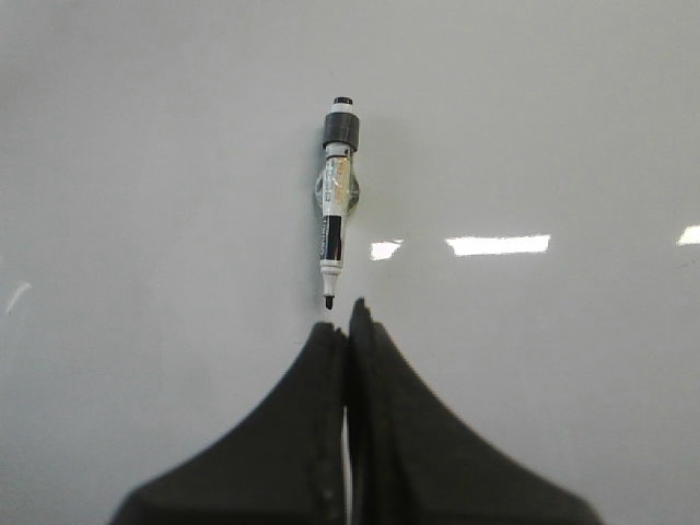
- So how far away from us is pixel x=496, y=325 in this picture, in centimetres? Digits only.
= 35.8
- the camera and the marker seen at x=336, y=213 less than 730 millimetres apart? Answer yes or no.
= Yes
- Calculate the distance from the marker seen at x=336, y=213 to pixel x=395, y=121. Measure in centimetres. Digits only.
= 8.7
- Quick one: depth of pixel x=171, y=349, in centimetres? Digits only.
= 35.2
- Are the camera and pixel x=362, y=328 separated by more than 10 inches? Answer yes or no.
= No
